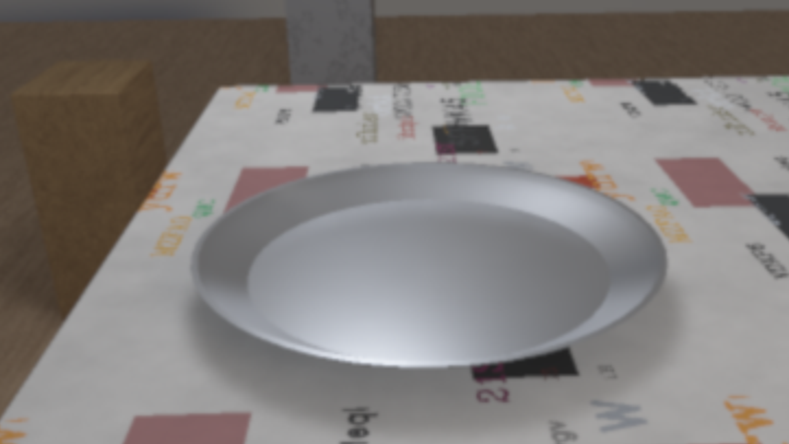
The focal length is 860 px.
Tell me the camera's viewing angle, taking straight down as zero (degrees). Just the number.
67
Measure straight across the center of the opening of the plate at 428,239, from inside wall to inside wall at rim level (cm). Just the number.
25.2
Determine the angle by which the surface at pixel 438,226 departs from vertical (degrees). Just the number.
90
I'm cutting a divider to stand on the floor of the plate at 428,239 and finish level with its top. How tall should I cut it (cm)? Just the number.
1.7
